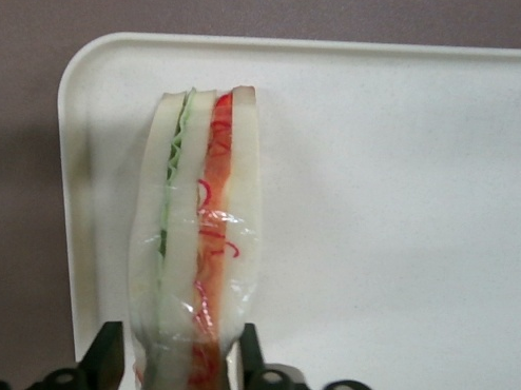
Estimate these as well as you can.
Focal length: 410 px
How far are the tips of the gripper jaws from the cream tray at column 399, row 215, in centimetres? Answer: approx. 14.2 centimetres
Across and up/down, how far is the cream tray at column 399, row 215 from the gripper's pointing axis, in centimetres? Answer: 11.7 centimetres right / 3.8 centimetres up
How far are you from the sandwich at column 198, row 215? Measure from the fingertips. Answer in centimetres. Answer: approx. 5.4 centimetres
